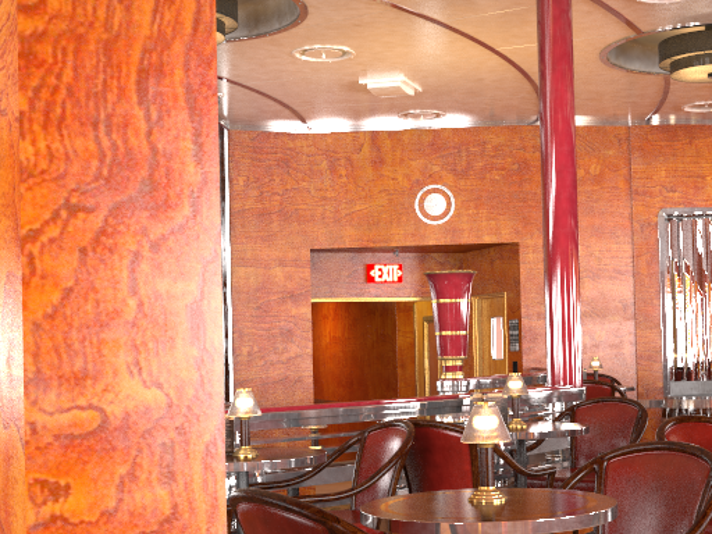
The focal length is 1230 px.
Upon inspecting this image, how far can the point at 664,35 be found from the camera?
365 inches

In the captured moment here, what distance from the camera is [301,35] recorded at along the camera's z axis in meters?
8.38

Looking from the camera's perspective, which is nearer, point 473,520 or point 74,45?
point 74,45

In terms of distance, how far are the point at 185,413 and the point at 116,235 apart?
1.07 ft

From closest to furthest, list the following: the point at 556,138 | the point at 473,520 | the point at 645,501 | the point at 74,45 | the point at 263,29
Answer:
the point at 74,45
the point at 473,520
the point at 645,501
the point at 556,138
the point at 263,29

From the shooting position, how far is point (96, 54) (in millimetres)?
2145

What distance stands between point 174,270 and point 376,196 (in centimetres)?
962

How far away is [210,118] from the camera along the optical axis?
7.30 feet

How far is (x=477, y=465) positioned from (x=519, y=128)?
708 centimetres

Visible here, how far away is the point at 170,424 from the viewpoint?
215 cm

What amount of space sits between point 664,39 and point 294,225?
4.30 metres

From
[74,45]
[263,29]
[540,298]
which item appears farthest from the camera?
[540,298]

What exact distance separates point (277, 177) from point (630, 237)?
3.40 metres

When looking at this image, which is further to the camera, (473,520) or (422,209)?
(422,209)

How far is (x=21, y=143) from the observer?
6.82 ft

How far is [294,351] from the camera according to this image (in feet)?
38.4

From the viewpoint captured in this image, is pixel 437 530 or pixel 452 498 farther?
pixel 452 498

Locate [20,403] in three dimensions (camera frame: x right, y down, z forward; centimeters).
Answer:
(-55, 23, 208)

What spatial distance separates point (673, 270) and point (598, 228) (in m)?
0.87

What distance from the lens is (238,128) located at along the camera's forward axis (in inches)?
460

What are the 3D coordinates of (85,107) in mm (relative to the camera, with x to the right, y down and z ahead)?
(-450, -266, 2130)

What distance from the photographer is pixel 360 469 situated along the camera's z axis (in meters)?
5.07

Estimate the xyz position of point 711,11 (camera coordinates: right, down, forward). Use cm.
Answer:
(228, -164, 781)
